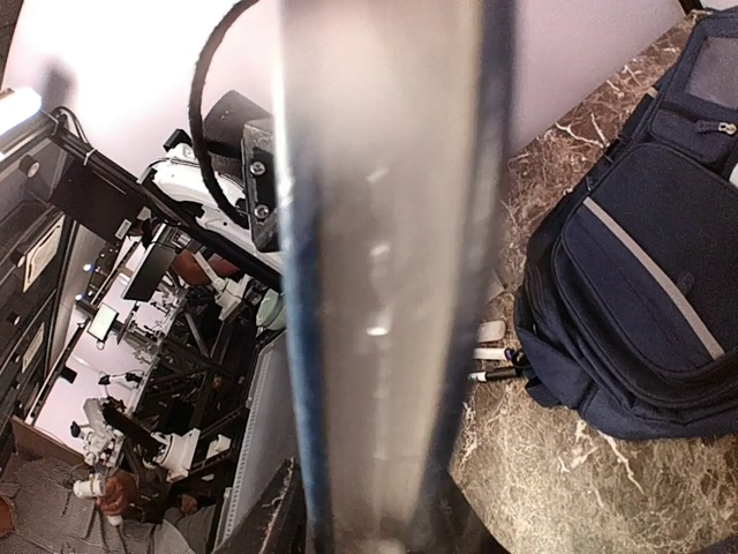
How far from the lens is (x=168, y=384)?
121.42 inches

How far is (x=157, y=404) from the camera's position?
3.005 m

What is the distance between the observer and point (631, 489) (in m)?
0.227

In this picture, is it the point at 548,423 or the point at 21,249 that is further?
the point at 21,249

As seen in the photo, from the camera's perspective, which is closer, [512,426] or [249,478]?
[512,426]

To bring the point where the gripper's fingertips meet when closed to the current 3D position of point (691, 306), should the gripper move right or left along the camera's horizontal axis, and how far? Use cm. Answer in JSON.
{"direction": "right", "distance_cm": 24.4}

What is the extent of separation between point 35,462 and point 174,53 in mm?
1050

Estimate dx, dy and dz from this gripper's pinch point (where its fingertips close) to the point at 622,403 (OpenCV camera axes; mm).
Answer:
(205, 46, 156)

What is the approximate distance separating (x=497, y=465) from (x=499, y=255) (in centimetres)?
27.8

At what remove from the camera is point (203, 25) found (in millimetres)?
522

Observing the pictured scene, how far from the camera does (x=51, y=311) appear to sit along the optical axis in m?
3.332

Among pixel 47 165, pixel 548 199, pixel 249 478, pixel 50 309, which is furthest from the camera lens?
pixel 50 309

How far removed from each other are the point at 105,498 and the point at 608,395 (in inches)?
43.62

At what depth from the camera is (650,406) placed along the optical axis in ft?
0.746

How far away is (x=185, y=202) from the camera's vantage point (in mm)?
514

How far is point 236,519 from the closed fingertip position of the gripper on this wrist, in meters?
0.728

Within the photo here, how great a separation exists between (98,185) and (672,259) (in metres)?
1.010

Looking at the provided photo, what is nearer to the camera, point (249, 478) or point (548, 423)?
point (548, 423)

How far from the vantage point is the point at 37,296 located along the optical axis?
3291 millimetres

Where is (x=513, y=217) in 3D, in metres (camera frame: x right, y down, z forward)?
(0.221, -0.085, 0.528)

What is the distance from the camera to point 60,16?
0.470 metres

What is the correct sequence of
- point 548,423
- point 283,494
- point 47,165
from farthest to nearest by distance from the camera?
point 47,165, point 548,423, point 283,494

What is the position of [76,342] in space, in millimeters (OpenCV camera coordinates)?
(-2540, 582, 2915)

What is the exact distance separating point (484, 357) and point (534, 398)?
0.090m

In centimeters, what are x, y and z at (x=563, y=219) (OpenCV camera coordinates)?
(22.2, -6.2, 38.6)

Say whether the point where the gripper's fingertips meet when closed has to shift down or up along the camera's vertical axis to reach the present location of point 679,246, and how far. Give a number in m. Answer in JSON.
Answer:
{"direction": "up", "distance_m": 0.077}

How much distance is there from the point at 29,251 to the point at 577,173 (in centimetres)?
459.6
